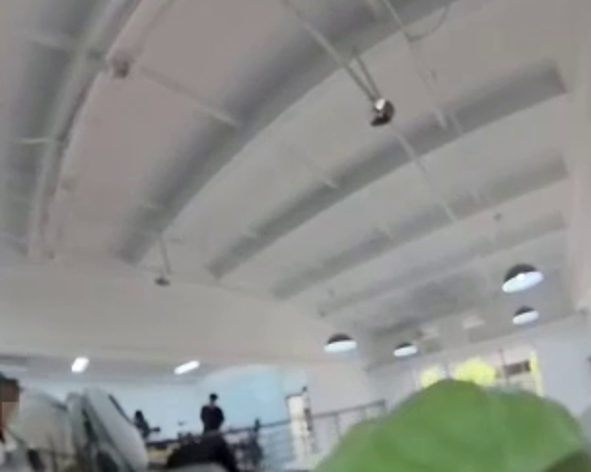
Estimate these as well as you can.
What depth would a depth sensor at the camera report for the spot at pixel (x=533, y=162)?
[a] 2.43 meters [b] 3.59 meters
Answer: b
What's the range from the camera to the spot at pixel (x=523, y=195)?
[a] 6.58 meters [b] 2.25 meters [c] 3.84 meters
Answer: c
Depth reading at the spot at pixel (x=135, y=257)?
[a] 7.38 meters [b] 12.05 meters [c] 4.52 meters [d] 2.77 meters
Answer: c
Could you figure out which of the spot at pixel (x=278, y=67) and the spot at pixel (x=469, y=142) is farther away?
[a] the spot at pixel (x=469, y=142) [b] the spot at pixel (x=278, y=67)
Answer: a
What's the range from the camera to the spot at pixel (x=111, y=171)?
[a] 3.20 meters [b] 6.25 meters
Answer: a
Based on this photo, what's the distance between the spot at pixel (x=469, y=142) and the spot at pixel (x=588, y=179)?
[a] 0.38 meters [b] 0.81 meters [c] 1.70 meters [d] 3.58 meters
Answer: c
